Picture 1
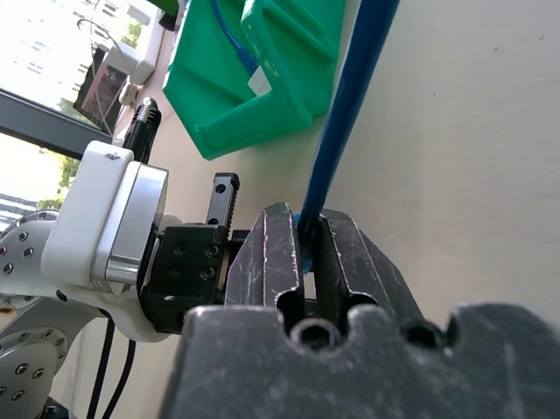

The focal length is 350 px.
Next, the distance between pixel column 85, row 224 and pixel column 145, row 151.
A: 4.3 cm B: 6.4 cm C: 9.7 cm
A: 4.3 cm

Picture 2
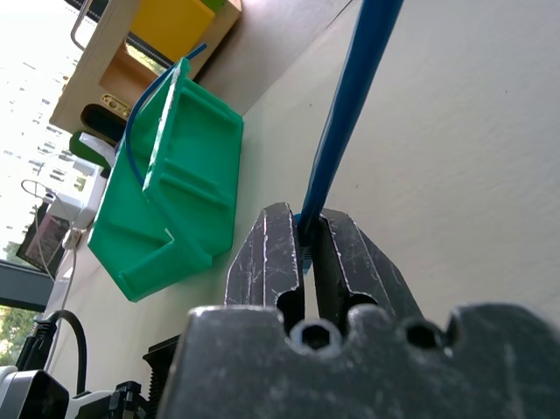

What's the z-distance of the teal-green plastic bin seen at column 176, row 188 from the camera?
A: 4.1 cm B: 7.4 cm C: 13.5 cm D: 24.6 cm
D: 24.6 cm

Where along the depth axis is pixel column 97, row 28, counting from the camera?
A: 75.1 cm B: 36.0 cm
B: 36.0 cm

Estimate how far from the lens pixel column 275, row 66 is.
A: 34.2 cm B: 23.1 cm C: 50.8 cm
A: 34.2 cm

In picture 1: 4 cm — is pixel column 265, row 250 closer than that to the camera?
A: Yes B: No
B: No

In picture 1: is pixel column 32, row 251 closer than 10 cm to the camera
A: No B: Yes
A: No

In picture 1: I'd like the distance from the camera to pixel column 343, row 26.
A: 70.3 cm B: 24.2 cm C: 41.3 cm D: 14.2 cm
B: 24.2 cm

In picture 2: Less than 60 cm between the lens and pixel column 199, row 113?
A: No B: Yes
B: Yes

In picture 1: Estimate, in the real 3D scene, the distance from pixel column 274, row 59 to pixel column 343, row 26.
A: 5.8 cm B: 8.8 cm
B: 8.8 cm

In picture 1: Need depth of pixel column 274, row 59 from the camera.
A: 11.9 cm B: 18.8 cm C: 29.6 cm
B: 18.8 cm

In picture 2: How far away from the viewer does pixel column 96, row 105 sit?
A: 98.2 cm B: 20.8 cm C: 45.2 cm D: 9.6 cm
C: 45.2 cm

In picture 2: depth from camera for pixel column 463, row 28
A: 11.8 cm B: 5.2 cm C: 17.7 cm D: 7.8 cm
C: 17.7 cm

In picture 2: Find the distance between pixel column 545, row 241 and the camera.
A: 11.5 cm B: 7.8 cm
A: 11.5 cm

